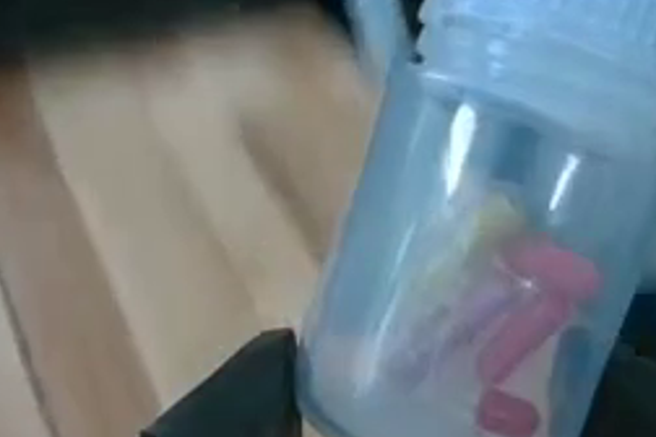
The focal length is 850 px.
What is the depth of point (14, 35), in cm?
48.3
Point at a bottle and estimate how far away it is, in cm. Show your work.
Location: (482, 271)
Edges: (373, 136), (651, 233)
Apparent size = √((651 - 373)² + (233 - 136)²) = 294 px
Physical size ≈ 3.3 cm
Depth = focal length · physical size / apparent size = 850 · 3.3 / 294 = 9.5 cm
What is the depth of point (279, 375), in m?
0.090
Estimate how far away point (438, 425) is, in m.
0.090
